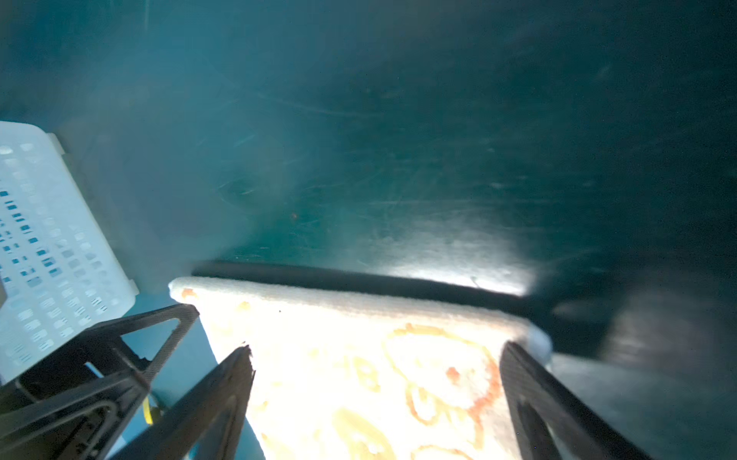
Compare the white basket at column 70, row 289 and the cloth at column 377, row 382: which is nearer the fingertips? Answer in a sentence.
The cloth — that one's closer.
